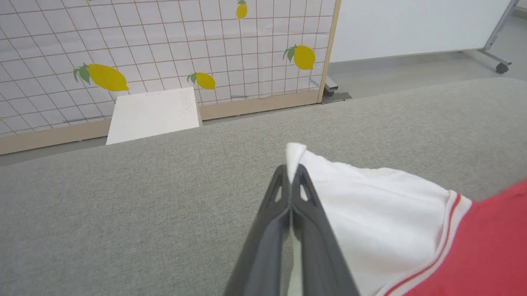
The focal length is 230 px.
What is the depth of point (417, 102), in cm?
35.8
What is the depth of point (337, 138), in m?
0.277
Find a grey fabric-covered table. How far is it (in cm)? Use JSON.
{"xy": [122, 221], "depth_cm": 19.1}
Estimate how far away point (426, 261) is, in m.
0.162
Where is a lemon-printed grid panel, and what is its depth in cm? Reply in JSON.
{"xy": [146, 45], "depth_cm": 58.8}
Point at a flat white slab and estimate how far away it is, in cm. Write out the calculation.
Location: (153, 114)
Edge pixels: (111, 121), (196, 104)
Span in pixels = √((196 - 111)² + (121 - 104)²) = 87 px
Physical span ≈ 22.4 cm
Depth = focal length · physical span / span in pixels = 230 · 22.4 / 87 = 59.2 cm
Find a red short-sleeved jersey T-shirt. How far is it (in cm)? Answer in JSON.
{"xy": [502, 258], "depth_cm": 17.4}
